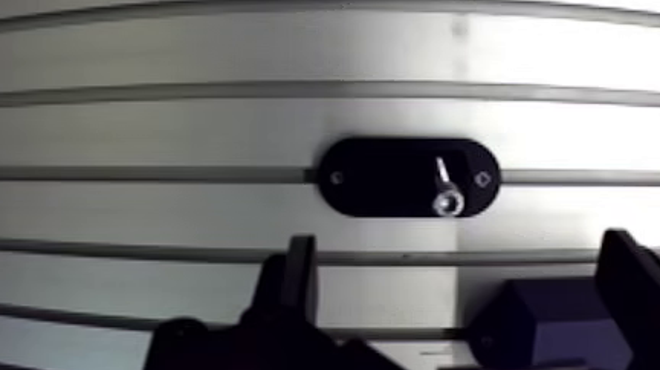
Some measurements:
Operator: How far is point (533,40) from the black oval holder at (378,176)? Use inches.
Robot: ~4.8 in.
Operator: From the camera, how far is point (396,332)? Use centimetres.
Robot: ~36.2 cm.
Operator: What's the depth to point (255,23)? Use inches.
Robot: ~13.0 in.
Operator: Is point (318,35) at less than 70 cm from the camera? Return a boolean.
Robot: True
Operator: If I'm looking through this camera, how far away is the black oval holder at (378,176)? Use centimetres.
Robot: ~32.9 cm.
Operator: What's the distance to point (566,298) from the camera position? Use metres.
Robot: ~0.307 m.
